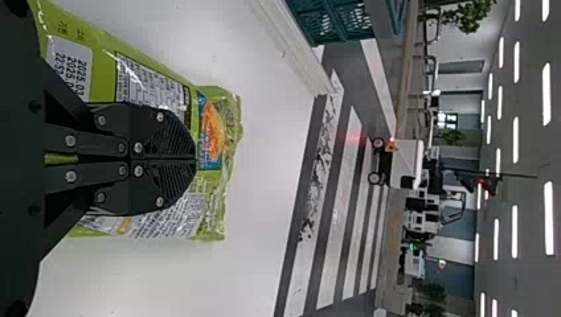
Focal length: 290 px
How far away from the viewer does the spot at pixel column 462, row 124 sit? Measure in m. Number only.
12.174
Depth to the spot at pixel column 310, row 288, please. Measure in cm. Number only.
264.0
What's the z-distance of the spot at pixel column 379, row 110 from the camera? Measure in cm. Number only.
475.8
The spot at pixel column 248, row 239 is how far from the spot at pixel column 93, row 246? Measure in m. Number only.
0.216
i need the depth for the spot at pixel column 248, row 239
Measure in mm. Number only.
414
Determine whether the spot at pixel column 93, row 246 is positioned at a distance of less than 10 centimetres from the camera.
No
